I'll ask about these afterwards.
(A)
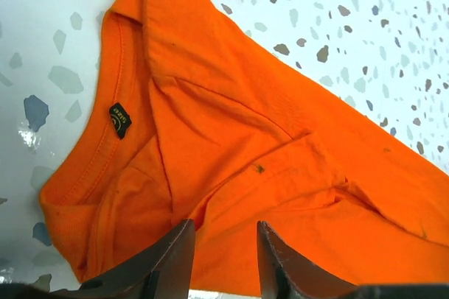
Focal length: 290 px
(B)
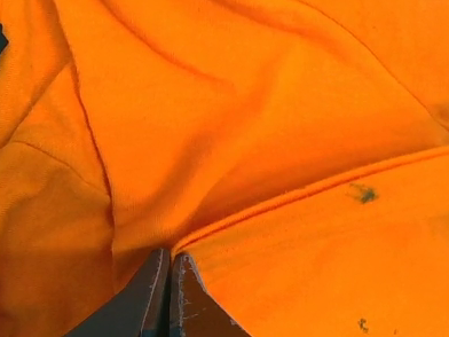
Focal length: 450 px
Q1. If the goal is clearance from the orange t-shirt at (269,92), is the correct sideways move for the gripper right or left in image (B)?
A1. left

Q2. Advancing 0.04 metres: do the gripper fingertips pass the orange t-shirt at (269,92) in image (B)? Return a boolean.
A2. false

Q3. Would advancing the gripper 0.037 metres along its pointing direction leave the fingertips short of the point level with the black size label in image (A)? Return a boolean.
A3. true

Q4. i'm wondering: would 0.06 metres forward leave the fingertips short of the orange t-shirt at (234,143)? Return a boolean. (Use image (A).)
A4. true

